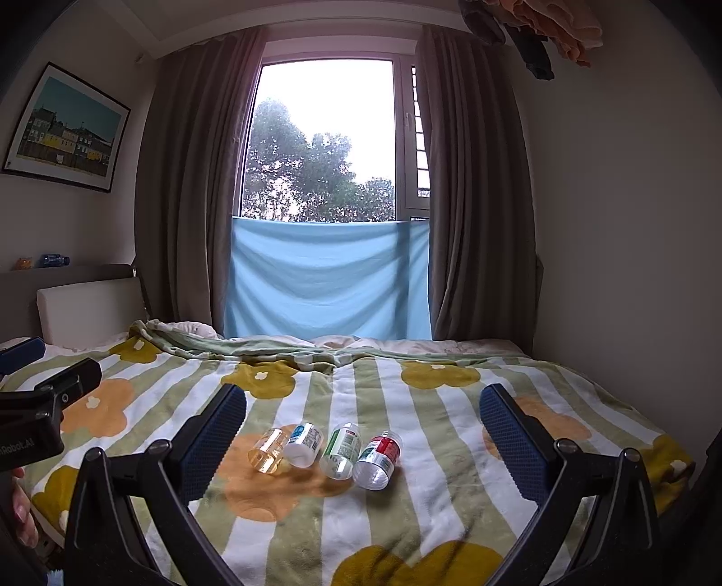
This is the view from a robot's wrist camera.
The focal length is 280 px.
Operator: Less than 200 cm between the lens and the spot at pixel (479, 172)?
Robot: yes
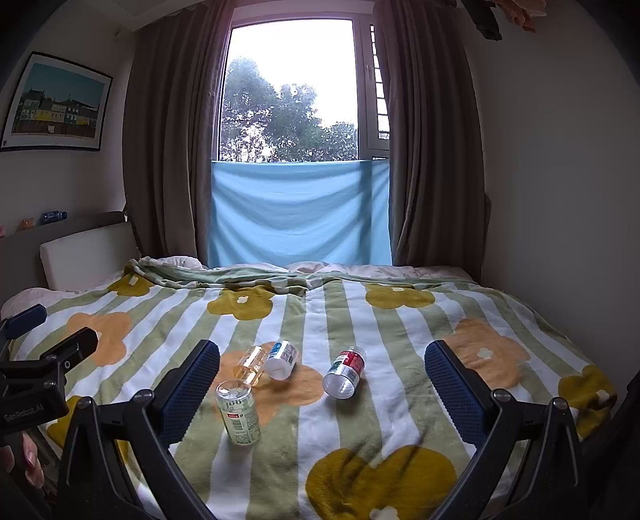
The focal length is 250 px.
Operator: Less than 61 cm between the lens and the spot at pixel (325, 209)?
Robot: no
